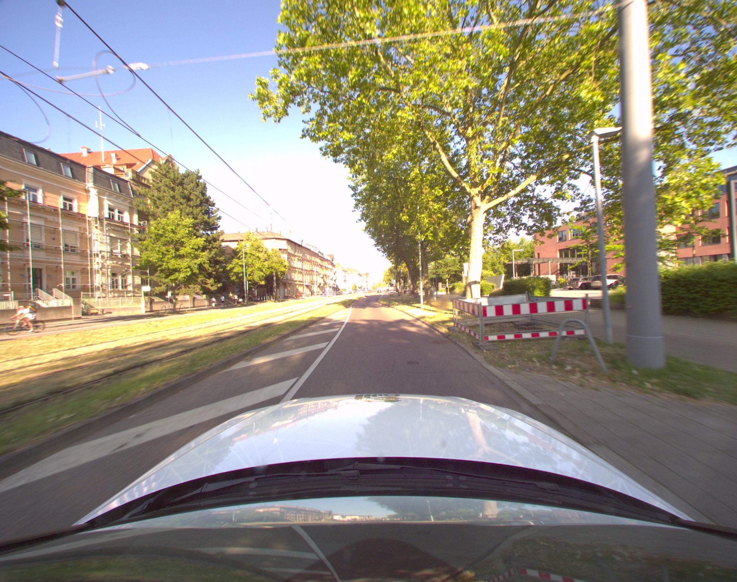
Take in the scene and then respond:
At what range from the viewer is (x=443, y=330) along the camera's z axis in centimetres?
967

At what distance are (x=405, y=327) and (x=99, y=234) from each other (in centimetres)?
4212

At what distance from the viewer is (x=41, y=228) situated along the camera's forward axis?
1117 inches

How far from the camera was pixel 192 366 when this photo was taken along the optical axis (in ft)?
18.3

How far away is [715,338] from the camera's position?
6079 millimetres

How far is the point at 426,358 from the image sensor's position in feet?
20.6

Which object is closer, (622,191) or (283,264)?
(622,191)

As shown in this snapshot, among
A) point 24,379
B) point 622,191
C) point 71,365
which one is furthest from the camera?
point 71,365

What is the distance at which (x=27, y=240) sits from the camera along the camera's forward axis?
27.9 m

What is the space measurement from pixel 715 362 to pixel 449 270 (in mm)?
64245

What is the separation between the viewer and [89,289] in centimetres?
3335

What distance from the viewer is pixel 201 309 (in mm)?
39617

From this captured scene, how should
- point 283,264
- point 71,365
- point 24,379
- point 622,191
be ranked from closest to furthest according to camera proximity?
point 622,191 < point 24,379 < point 71,365 < point 283,264

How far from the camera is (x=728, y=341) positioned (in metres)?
5.73

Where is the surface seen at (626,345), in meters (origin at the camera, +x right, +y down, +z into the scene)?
(4.11, 0.90, 4.49)

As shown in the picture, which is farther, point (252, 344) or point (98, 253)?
point (98, 253)

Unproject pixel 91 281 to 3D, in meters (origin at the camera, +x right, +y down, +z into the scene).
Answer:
(-34.24, -0.90, 33.53)

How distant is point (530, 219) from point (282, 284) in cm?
6531

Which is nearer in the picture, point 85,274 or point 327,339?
point 327,339

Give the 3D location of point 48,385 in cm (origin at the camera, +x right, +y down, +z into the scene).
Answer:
(-604, 176, 511)

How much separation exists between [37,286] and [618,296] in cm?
5076

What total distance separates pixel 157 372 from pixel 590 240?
4785 centimetres

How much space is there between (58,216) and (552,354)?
154 feet
